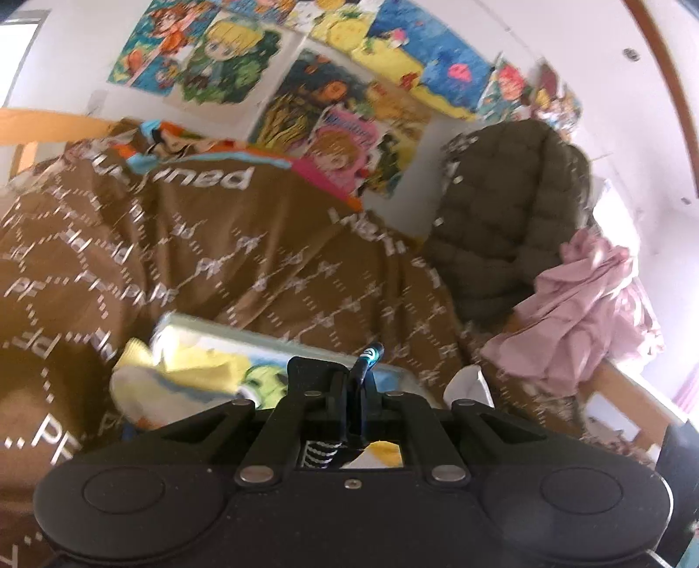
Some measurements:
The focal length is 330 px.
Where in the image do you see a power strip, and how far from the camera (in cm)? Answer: I don't see the power strip anywhere in the frame.
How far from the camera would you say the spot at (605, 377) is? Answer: I'd estimate 51.9 centimetres.
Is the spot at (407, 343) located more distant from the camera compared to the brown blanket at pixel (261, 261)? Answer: Yes.
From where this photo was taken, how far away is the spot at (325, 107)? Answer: 91.1 centimetres, roughly.
